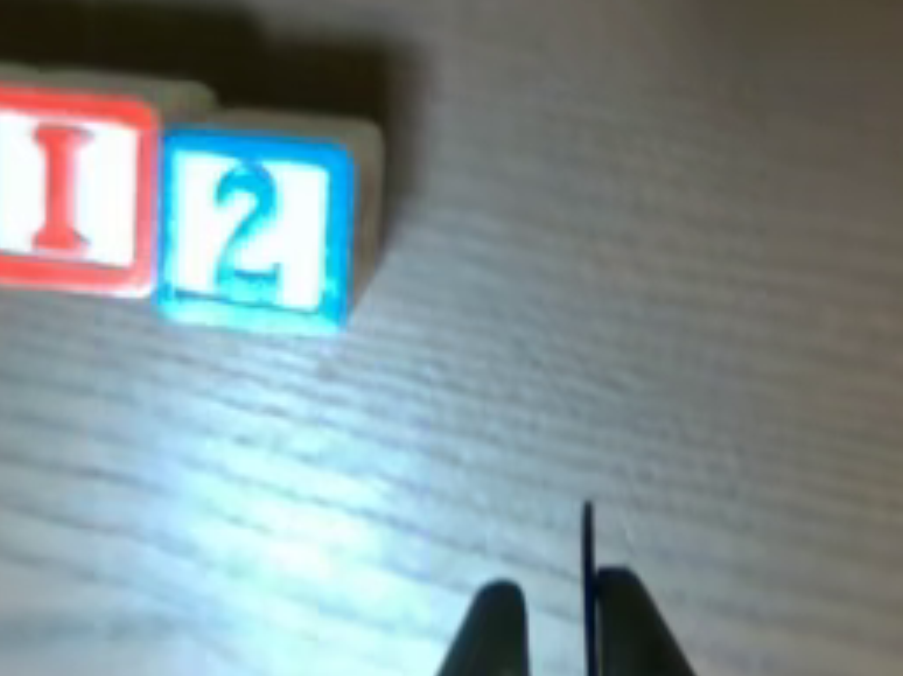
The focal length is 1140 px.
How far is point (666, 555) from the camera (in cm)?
21.7
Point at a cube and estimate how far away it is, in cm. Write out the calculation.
Position in the image: (64, 169)
Endpoints: (64, 92), (64, 288)
Size in pixels = 288 − 92 = 196 px
True size ≈ 3.0 cm
Depth = focal length × true size / size in pixels = 1140 × 3.0 / 196 = 17.4 cm
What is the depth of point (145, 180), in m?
0.171
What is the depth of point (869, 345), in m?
0.206
